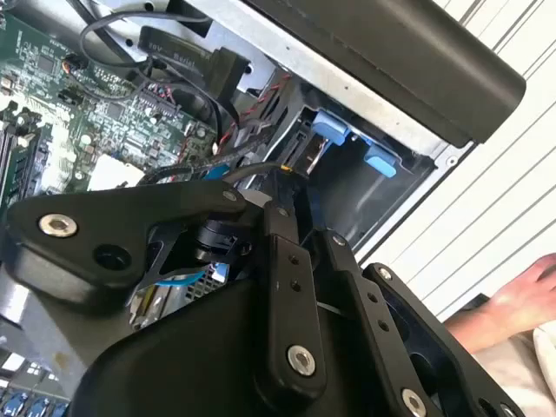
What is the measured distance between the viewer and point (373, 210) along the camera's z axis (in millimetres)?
199

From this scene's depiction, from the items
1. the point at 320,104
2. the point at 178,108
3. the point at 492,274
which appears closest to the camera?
the point at 320,104

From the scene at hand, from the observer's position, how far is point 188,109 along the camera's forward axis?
299 mm

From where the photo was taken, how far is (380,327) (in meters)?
0.084

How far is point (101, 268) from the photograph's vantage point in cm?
6.6

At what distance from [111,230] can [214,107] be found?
0.236 m

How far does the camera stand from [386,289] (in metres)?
0.112

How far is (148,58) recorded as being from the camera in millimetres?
270

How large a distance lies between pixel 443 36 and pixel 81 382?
155 mm

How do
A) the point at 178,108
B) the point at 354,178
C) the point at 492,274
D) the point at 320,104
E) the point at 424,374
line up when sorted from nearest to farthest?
the point at 424,374
the point at 320,104
the point at 354,178
the point at 178,108
the point at 492,274

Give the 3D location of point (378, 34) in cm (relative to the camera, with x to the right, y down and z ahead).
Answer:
(3.8, -6.5, 12.8)

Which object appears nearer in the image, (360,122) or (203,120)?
(360,122)

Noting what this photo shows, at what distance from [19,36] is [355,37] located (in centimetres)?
27.7

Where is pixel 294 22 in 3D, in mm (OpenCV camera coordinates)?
(6, -68, 126)

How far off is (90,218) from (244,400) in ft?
0.161

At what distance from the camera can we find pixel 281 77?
0.207m

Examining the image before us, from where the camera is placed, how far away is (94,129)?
11.92 inches

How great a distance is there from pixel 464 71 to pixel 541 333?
28.80 inches

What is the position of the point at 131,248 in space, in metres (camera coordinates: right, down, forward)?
(-0.031, 0.009, 0.073)

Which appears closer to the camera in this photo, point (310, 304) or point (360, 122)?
point (310, 304)

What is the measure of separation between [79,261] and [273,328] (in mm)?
39

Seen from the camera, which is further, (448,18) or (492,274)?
(492,274)

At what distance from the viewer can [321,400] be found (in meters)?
0.068
